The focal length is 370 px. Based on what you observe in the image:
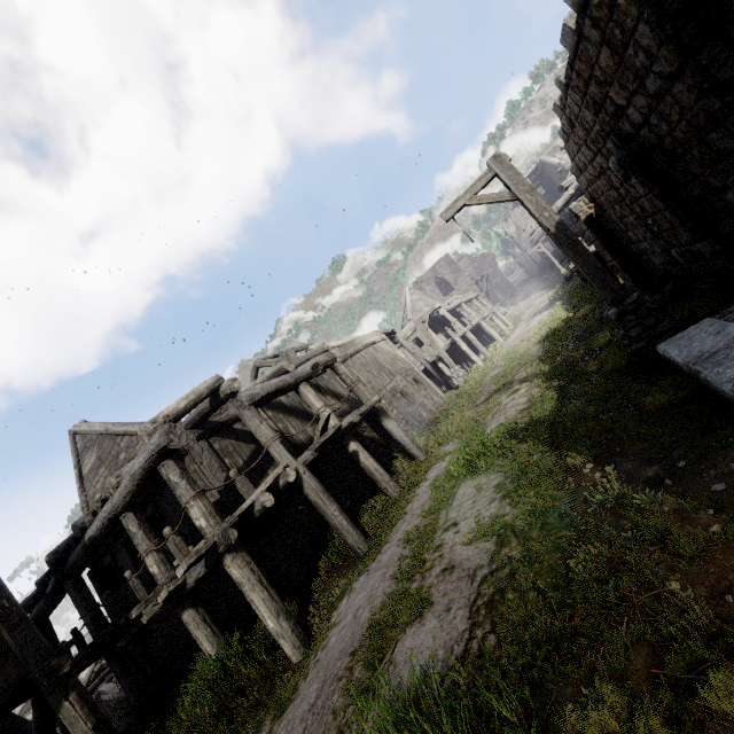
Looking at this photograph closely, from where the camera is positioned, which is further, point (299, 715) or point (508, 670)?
point (299, 715)

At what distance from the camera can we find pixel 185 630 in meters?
12.0

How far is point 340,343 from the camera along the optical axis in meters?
23.5

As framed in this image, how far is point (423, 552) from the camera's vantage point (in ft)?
20.1

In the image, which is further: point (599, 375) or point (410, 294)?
point (410, 294)

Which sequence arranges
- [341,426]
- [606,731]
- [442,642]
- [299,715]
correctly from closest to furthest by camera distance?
[606,731], [442,642], [299,715], [341,426]

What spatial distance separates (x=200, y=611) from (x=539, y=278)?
203ft

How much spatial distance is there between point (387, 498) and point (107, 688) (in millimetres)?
26255

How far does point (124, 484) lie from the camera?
25.7 feet

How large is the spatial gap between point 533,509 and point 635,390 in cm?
306

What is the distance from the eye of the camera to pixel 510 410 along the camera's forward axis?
9641 mm

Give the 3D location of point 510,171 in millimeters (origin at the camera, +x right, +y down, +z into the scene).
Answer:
(2664, -3619, 6793)

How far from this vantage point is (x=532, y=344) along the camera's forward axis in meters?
16.0

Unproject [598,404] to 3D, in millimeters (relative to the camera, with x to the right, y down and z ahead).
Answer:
(4277, 690, 6793)

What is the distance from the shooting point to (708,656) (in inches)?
95.0

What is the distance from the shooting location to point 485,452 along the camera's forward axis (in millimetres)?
7406

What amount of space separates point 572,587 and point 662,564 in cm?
80

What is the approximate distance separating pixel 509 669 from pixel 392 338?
2156 centimetres

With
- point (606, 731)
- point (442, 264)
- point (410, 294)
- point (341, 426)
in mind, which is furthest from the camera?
point (442, 264)

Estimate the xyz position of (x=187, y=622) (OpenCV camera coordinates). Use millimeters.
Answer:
(-3794, 5394, 7758)

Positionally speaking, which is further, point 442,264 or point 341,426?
point 442,264

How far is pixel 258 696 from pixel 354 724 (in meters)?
3.33

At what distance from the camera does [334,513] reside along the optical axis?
8.48m
